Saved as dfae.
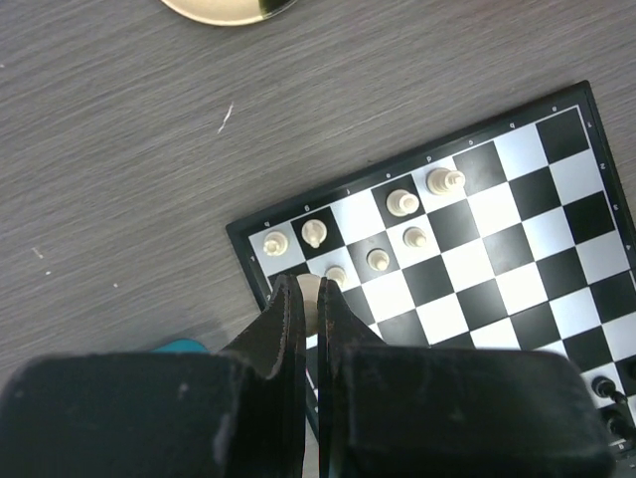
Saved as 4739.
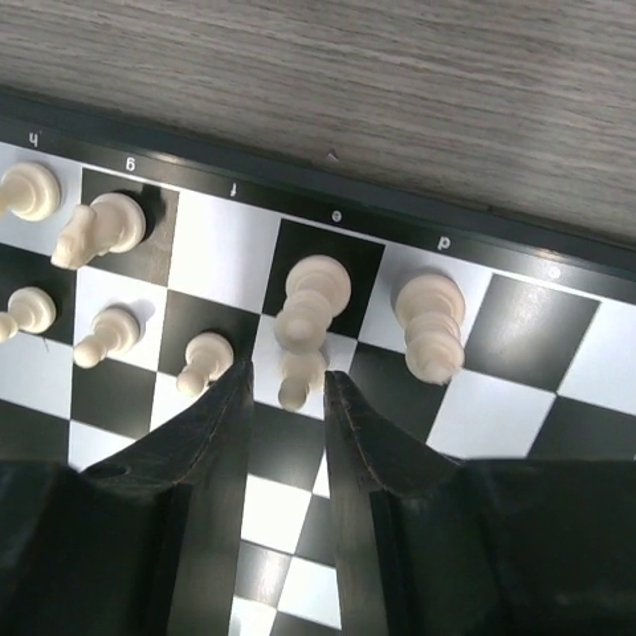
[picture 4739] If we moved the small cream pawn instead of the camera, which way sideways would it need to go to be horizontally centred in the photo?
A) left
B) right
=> B
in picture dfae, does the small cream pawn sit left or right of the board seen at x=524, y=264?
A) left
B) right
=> A
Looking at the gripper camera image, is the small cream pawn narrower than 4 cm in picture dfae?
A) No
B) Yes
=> B
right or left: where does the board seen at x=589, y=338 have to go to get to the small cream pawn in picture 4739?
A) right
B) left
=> B
